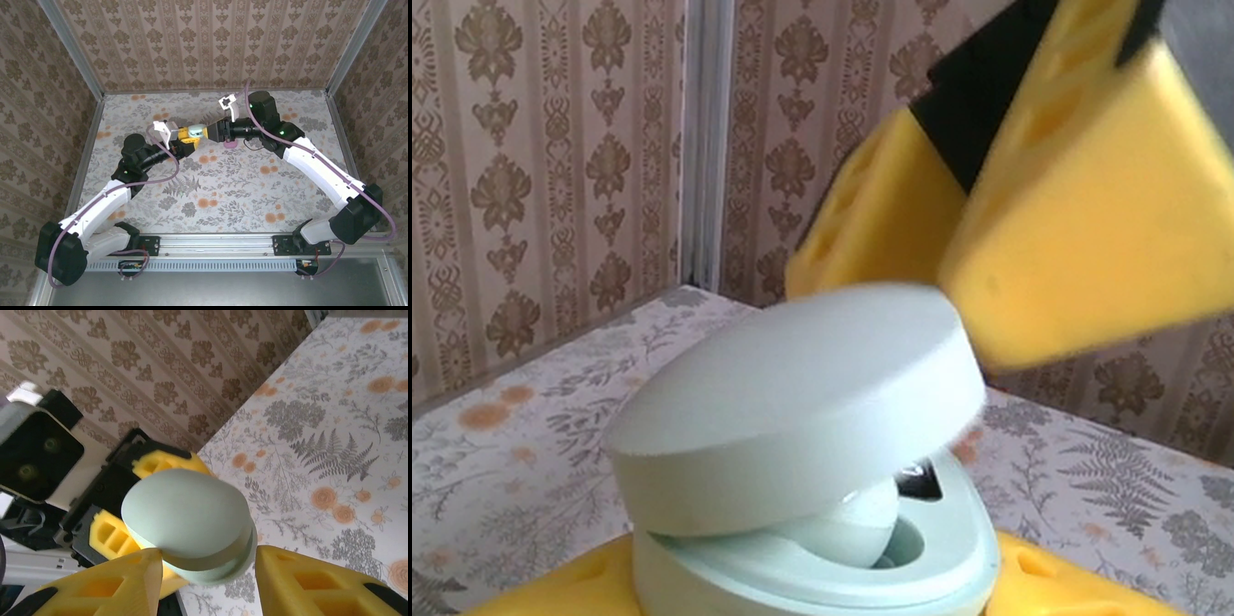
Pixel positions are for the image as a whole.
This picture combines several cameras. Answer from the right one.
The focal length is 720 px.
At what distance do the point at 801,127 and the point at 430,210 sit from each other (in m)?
0.407

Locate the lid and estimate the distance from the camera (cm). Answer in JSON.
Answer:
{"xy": [793, 398], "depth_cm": 6.1}

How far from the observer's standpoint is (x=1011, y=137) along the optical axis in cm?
9.9

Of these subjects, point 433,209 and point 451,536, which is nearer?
point 451,536

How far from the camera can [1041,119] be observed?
0.095m

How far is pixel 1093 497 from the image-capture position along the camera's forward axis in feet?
1.964

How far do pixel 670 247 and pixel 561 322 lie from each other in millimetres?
194

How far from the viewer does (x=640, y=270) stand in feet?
2.853

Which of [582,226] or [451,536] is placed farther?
[582,226]

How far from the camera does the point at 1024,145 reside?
95mm

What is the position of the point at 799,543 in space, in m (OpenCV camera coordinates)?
(-0.002, 0.021, 0.064)

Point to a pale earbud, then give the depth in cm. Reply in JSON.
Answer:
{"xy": [852, 530], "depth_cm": 6.5}

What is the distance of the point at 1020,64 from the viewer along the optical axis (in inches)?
5.80

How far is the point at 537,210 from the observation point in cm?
69.9

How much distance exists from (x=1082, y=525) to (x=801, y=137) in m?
0.511

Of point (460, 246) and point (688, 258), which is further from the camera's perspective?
point (688, 258)

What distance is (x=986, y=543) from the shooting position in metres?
0.072

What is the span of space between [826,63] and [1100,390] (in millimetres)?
461

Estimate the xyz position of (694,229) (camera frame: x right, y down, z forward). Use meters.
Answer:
(-0.166, -0.101, 0.917)
